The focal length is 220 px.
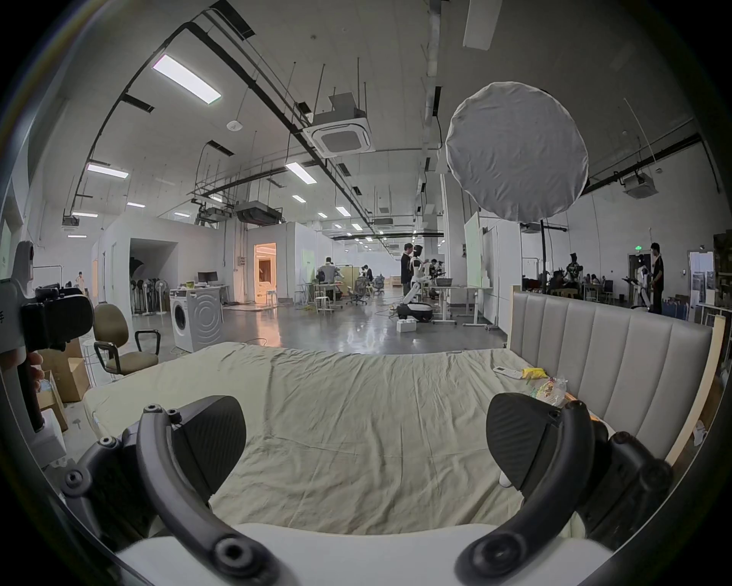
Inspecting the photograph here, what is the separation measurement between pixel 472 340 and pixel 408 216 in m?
6.223

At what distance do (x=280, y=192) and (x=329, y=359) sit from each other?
8265 mm

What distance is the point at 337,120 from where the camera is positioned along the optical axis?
8.582 ft

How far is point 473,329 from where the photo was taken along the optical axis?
3.475 meters

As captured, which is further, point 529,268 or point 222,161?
point 222,161

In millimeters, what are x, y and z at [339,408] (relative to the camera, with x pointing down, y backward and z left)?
(396, -671, 91)

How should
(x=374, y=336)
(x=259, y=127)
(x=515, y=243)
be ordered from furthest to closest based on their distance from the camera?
(x=259, y=127), (x=374, y=336), (x=515, y=243)

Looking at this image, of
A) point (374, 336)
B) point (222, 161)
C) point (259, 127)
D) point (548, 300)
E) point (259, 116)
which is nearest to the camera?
point (548, 300)

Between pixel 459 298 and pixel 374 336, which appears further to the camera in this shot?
pixel 459 298

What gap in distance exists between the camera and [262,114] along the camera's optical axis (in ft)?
12.690

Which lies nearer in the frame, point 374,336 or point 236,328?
point 374,336

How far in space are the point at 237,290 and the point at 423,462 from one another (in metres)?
8.222

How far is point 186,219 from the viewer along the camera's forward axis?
602.2cm

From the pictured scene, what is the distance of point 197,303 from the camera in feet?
7.340

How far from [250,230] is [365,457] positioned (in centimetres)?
891.3

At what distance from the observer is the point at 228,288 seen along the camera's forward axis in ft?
22.565

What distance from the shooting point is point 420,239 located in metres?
7.499

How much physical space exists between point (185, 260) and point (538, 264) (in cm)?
1067.8

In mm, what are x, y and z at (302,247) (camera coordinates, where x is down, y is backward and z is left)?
(-1712, -7702, 2357)

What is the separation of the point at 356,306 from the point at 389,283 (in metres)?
1.569

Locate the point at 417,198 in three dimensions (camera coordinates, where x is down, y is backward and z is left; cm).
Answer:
(-366.0, -769.4, -196.4)

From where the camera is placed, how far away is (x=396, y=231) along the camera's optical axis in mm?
7920

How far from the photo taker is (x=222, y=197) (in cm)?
648.2
